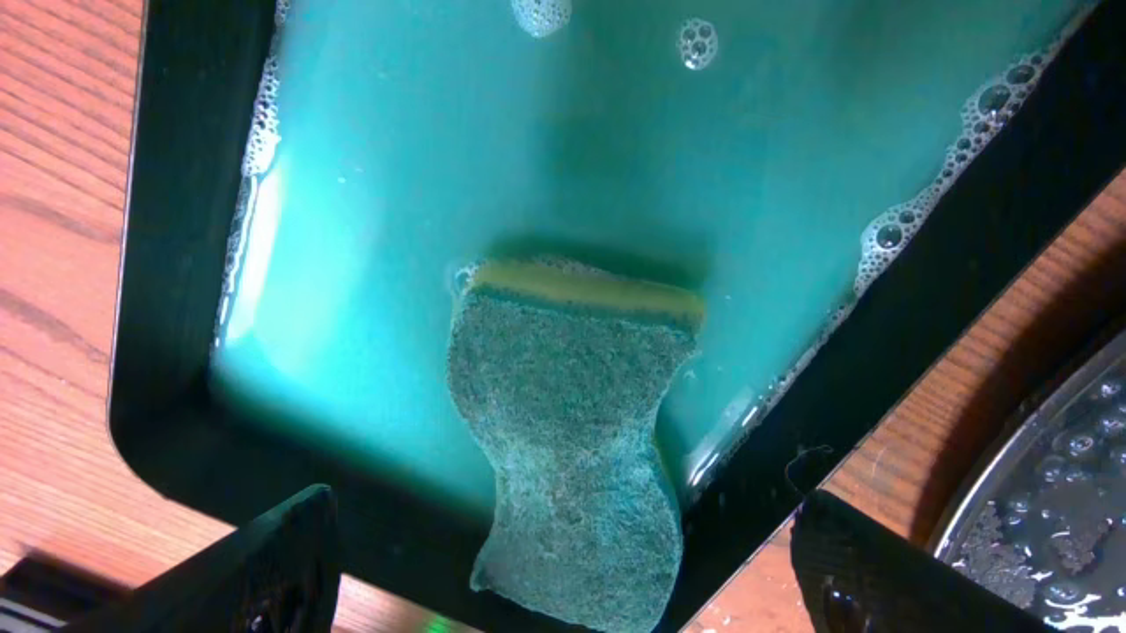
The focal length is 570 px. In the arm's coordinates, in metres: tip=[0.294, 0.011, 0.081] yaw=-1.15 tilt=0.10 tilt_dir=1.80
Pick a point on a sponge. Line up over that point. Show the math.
Sponge: pixel (572, 340)
Going straight down, the gripper lands at: (587, 345)
Gap right in the picture ≈ -0.004 m
Gap up in the picture ≈ 0.001 m
Picture right, in the arm's axes = (cos(yaw), sin(yaw)) = (cos(-1.15), sin(-1.15)) = (0.408, -0.913)
Picture up, in the arm's axes = (-sin(yaw), cos(yaw)) = (0.913, 0.408)
Move = gap right × picture right + gap up × picture up = -0.004 × (0.408, -0.913) + 0.001 × (0.913, 0.408) = (-0.001, 0.004) m
Target = tip + move = (0.294, 0.011) + (-0.001, 0.004) = (0.293, 0.015) m
Distance to move = √((-0.001)² + 0.004²) = 0.004 m
Lined up before the move (within 0.02 m)? 0.004 < 0.02, so yes
